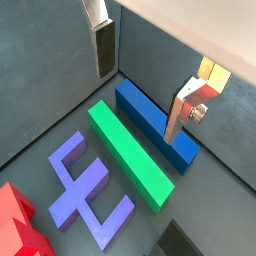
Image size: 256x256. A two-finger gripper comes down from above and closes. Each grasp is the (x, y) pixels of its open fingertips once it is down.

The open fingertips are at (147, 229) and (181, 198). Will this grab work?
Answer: No

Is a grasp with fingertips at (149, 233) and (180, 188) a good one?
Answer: No

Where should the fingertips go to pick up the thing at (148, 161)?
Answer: [[109, 170], [140, 139]]

